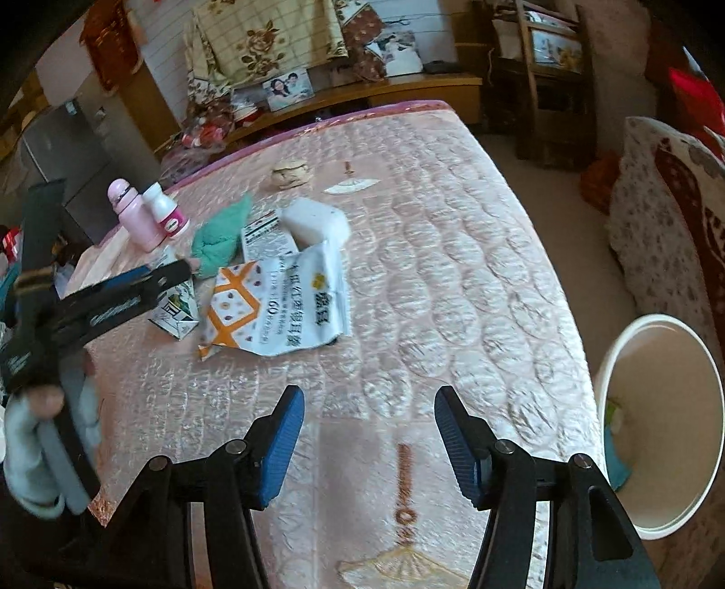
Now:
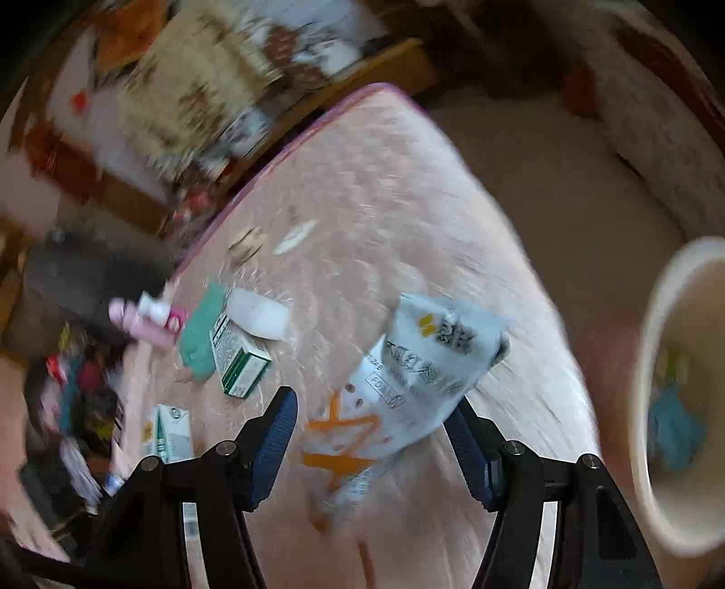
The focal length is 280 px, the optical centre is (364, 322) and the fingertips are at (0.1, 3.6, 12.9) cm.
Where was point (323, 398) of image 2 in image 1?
[377, 308]
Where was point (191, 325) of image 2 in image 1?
[218, 220]
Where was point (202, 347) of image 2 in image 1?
[225, 242]
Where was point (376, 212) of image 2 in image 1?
[444, 194]
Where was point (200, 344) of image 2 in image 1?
[224, 238]
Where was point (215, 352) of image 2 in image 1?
[247, 248]
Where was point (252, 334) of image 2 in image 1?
[306, 240]
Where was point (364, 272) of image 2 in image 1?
[430, 230]
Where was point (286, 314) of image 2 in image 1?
[345, 235]
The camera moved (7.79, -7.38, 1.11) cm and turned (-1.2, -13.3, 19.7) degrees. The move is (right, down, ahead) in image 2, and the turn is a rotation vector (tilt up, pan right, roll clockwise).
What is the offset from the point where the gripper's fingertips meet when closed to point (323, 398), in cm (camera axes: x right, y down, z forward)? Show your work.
Match in image 1: (377, 308)
Lens distortion: small
Corrected for the turn = (377, 308) rotated by (1.2, 13.3, -19.7) degrees = (436, 287)
Parallax in x = 436 − 323 = 113 px
Pixels from centre = 436 − 364 = 72 px
Depth = (focal length × move right − pixels from centre × move ahead) / parallax = (280 × 7.79 − 72 × 1.11) / 113 = (2181.2 − 79.92) / 113 = 2101.28 / 113 = 18.6 cm
Right of the camera ≈ -2.8 cm
Down from the camera ≈ 5.2 cm
From the fingertips = (right, down, depth) − fingertips = (-2.8, 5.2, 18.6) − (0.1, 3.6, 12.9) = (-2.9, 1.6, 5.7) cm
Between the fingers? no
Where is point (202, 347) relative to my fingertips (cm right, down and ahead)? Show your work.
Match in image 1: (225, 242)
Lens distortion: large, but it mostly cancels out here
Corrected for the turn = (225, 242) rotated by (1.2, 13.3, -19.7) degrees = (280, 280)
Parallax in x = 280 − 202 = 78 px
Pixels from centre = 280 − 364 = -84 px
Depth = (focal length × move right − pixels from centre × move ahead) / parallax = (280 × 7.79 − (-84) × 1.11) / 78 = (2181.2 − (-93.24)) / 78 = 2274.44 / 78 = 29.2 cm
Right of the camera ≈ -19.4 cm
Down from the camera ≈ 3.0 cm
From the fingertips = (right, down, depth) − fingertips = (-19.4, 3.0, 29.2) − (0.1, 3.6, 12.9) = (-19.5, -0.6, 16.3) cm
Between the fingers? no
